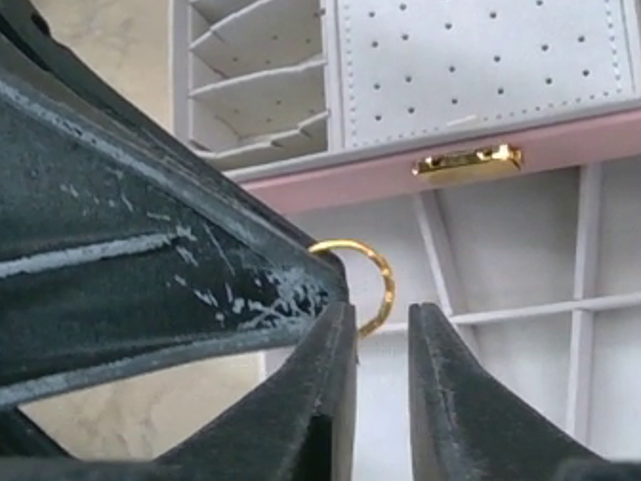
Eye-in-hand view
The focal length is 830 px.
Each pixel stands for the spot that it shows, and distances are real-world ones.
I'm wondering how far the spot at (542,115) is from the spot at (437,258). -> 8.3 centimetres.
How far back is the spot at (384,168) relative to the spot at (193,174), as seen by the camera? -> 13.9 centimetres.
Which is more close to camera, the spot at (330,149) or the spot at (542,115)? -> The spot at (542,115).
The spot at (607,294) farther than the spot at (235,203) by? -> 15.2 centimetres.
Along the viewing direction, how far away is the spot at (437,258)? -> 32.0 centimetres.
